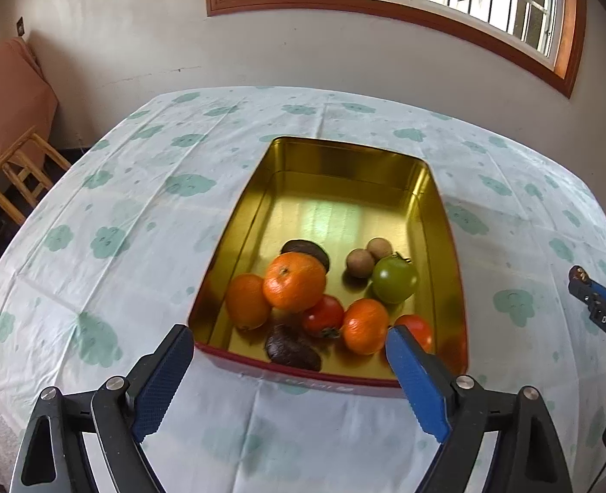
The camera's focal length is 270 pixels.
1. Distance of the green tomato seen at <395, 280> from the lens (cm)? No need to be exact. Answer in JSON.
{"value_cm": 19}
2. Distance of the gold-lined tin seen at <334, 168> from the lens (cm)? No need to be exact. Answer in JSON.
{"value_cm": 30}
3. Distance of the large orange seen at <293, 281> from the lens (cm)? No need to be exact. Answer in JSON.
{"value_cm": 16}
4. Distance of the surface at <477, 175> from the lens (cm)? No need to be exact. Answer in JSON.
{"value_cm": 35}
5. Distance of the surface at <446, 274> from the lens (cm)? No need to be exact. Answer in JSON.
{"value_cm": 19}
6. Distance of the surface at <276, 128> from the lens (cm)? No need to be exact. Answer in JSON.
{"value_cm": 39}
